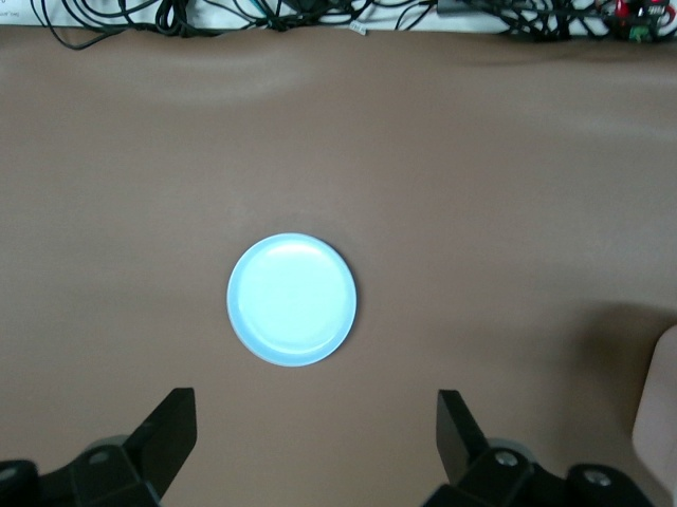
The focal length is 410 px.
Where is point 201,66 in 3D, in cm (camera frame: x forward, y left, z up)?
(60.1, 20.7, 28.4)

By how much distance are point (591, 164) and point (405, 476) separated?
0.486 meters

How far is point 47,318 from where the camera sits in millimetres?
657

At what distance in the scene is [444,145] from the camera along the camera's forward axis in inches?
21.55

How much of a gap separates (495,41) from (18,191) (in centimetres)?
75.7

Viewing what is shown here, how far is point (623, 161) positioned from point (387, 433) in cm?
47.3

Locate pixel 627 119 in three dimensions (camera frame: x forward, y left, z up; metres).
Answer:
(0.509, -0.358, 0.173)

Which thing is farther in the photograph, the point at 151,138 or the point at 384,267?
the point at 151,138

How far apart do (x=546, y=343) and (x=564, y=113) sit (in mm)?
299

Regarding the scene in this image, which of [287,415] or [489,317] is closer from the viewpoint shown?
[489,317]

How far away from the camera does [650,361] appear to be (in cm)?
51.3

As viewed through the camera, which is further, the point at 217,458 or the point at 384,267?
the point at 217,458

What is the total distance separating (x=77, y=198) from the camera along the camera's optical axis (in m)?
0.641

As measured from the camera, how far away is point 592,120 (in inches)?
20.31

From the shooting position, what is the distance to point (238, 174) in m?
0.597

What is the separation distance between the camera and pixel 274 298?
0.586 m

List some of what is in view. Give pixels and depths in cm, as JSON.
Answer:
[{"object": "box", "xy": [662, 417], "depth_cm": 45.2}, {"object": "blue plate", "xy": [293, 299], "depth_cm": 58.2}]

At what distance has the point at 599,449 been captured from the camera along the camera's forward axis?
20.73 inches
